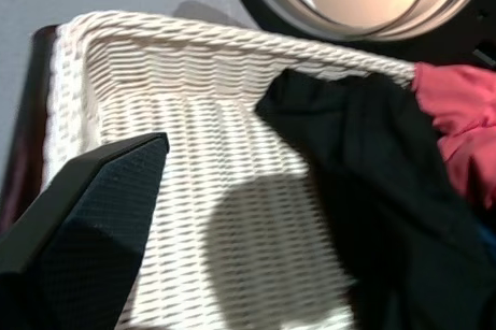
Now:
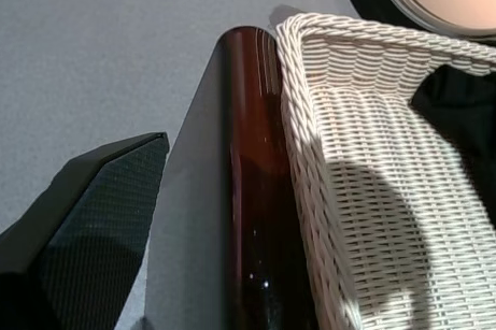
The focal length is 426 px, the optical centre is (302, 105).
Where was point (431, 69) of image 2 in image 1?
[277, 72]
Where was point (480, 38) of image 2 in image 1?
[355, 37]
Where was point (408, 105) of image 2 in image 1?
[253, 112]
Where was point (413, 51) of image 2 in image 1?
[250, 53]
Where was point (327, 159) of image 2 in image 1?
hidden
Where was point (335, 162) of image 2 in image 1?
hidden
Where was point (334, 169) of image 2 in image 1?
hidden
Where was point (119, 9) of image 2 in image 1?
out of view
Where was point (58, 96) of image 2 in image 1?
out of view
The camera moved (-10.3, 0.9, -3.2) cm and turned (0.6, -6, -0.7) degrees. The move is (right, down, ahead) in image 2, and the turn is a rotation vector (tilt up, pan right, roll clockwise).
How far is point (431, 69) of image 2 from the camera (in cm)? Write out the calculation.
In image 1: (277, 72)
Lens distortion: small
Without the rotation = (277, 72) rotated by (-0.6, 6, 0.7) degrees = (322, 76)
Parallax in x = 322 - 431 = -109 px
Pixels from centre = 322 - 302 = 20 px
Depth = (focal length × move right - pixels from centre × move ahead) / parallax = (426 × (-10.3) - 20 × (-3.2)) / (-109) = (-4387.8 - (-64)) / (-109) = -4323.8 / (-109) = 39.7 cm
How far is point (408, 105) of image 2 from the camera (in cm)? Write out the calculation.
In image 1: (253, 112)
Lens distortion: small
Without the rotation = (253, 112) rotated by (-0.6, 6, 0.7) degrees = (298, 116)
Parallax in x = 298 - 408 = -110 px
Pixels from centre = 298 - 302 = -4 px
Depth = (focal length × move right - pixels from centre × move ahead) / parallax = (426 × (-10.3) - (-4) × (-3.2)) / (-110) = (-4387.8 - 12.8) / (-110) = -4400.6 / (-110) = 40.0 cm
